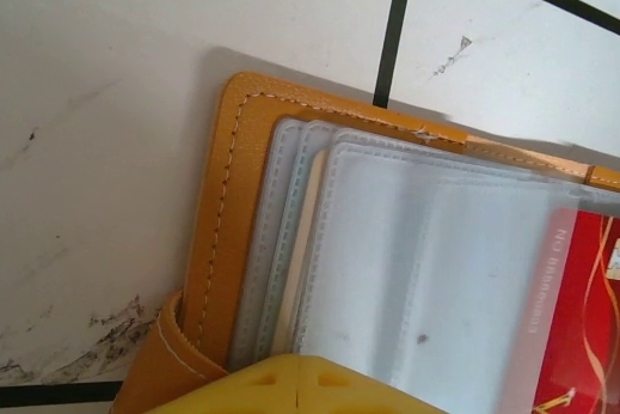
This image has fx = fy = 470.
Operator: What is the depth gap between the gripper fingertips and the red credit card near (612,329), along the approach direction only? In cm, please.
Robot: 3.0 cm
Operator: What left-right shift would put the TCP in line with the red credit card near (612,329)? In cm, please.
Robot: right 8.5 cm
